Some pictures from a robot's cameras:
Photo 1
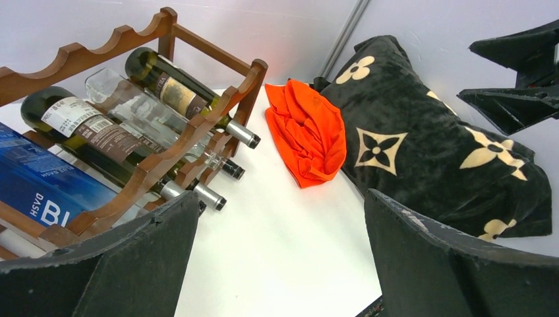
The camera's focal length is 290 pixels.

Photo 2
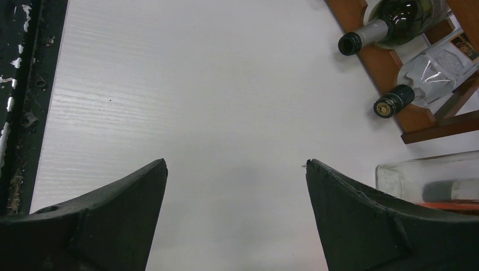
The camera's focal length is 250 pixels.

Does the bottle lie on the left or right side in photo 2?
right
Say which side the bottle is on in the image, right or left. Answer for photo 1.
left
